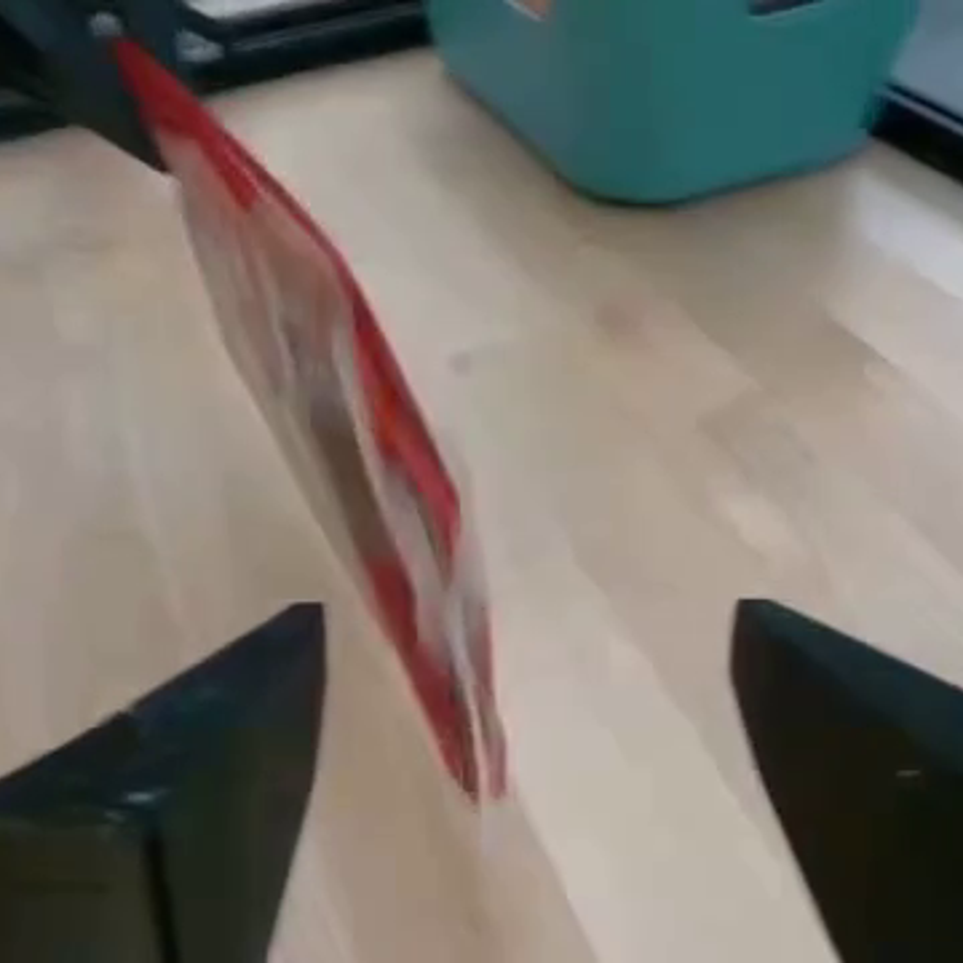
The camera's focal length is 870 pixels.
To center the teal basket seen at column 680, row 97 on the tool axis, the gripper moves 8 cm right and 8 cm up.
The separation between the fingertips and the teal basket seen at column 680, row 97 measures 30 cm.
